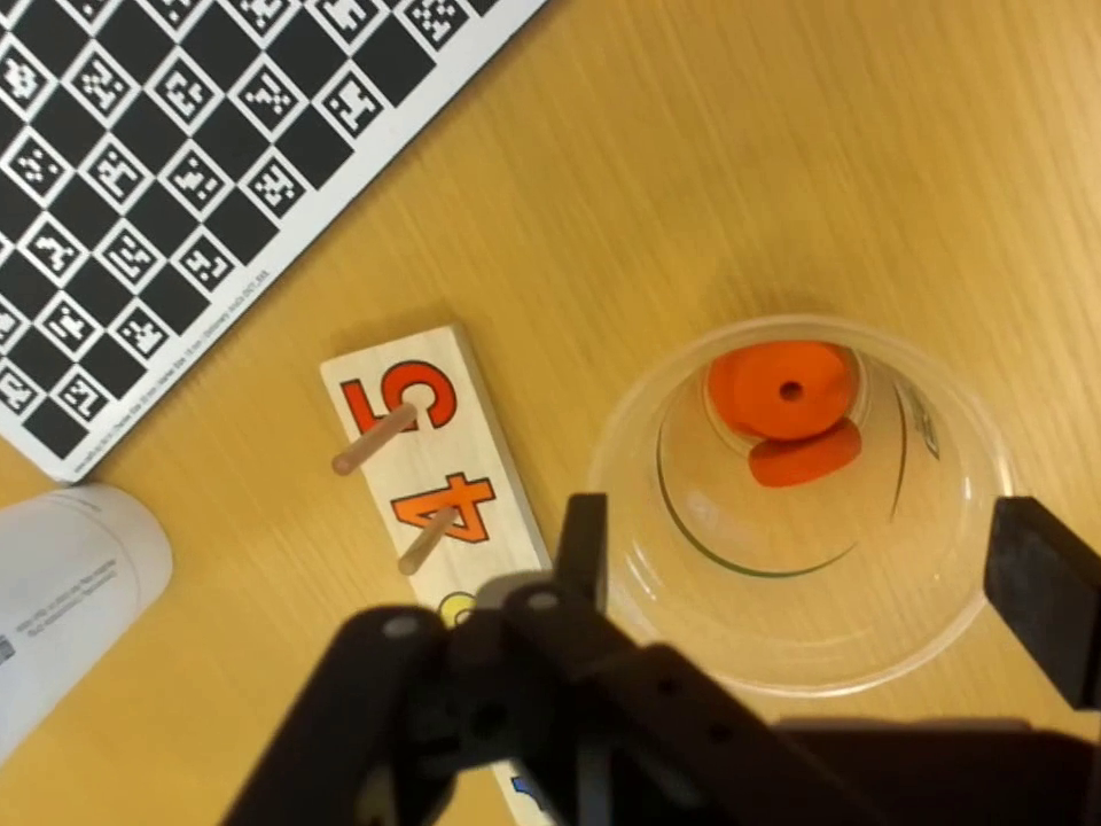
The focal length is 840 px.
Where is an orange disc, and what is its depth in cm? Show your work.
Location: (787, 462)
Edge pixels: (751, 471), (860, 442)
Size in the image = √((860 − 751)² + (471 − 442)²) = 113 px
Actual size ≈ 3.8 cm
Depth = focal length × actual size ÷ size in the image = 840 × 3.8 ÷ 113 = 28.2 cm
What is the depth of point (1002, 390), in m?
0.283
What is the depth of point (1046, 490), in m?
0.292
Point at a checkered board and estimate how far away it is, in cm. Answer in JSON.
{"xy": [150, 135], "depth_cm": 28.1}
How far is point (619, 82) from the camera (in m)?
0.267
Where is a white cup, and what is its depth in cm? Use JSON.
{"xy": [32, 581], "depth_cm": 28.8}
